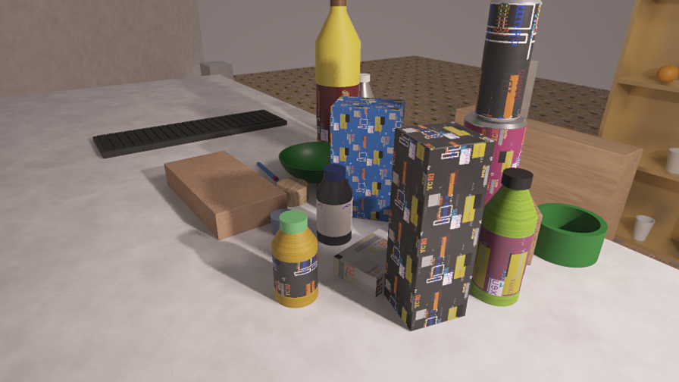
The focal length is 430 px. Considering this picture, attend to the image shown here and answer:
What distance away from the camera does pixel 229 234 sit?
622 mm

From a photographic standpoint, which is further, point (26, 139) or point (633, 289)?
point (26, 139)

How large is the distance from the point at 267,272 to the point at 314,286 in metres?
0.085

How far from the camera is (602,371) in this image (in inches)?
16.19

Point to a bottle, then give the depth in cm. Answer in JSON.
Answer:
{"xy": [505, 240], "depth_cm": 45.7}

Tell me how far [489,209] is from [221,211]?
0.357 m

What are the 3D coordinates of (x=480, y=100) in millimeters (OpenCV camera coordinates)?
(168, -108, 515)

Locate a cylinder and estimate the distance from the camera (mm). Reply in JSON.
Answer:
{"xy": [294, 191], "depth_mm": 697}

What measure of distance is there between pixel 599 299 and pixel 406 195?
11.16 inches

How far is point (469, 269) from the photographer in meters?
0.448

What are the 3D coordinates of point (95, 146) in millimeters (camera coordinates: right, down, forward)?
(-545, -99, 963)

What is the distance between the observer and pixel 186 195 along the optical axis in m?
0.697

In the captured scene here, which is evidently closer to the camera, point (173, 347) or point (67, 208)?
point (173, 347)

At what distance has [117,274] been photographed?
1.773 ft

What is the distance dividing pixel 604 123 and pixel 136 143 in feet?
5.791

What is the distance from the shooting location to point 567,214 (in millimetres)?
618

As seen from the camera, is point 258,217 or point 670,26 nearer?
point 258,217

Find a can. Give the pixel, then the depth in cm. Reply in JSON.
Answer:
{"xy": [506, 58], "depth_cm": 47.7}

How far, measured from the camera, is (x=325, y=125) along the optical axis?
86.3 centimetres

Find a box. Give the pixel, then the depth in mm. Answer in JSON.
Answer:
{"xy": [435, 220], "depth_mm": 402}

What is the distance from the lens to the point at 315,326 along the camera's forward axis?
0.462 metres
